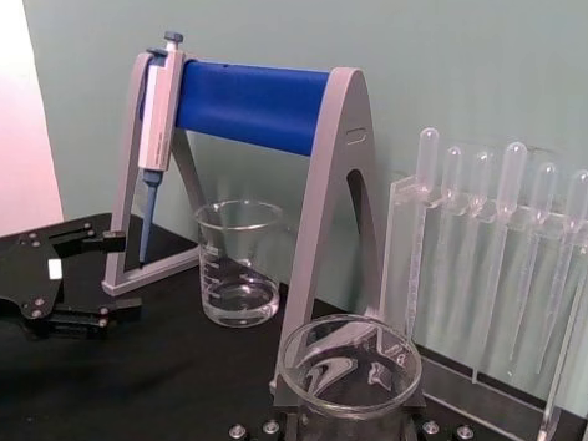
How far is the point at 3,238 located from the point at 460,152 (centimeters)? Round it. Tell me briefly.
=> It's about 68 cm.
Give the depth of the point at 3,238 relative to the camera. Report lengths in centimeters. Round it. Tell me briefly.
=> Roughly 75 cm.
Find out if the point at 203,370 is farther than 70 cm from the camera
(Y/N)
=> N
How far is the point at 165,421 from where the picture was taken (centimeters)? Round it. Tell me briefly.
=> It's 40 cm away.
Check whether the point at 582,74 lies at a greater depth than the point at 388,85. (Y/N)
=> N
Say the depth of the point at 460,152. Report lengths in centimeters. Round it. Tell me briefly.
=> Roughly 36 cm from the viewpoint.
